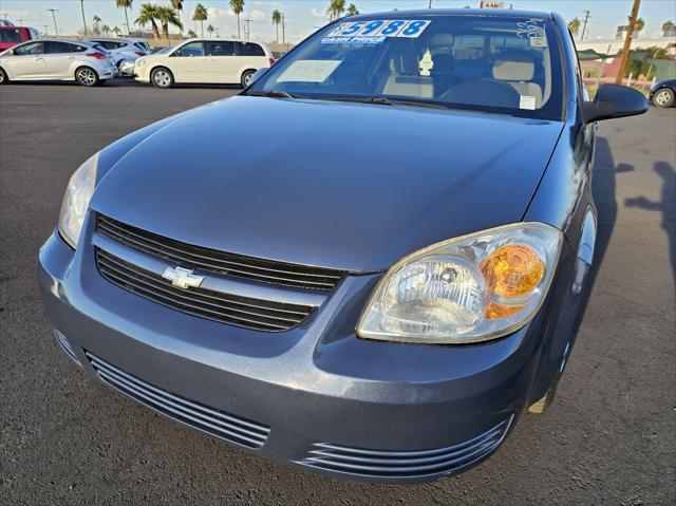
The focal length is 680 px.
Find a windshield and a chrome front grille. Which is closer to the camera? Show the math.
Windshield: pixel (429, 63), depth ≈ 303.4 cm
Chrome front grille: pixel (219, 259), depth ≈ 181.5 cm
Comparison: 181.5 < 303.4
Closer: chrome front grille
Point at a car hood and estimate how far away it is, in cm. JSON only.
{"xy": [329, 179], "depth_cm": 198.2}
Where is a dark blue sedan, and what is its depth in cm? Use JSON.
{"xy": [346, 246], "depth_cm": 174.7}
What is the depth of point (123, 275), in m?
1.955
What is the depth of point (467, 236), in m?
1.763
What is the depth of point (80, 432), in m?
2.230
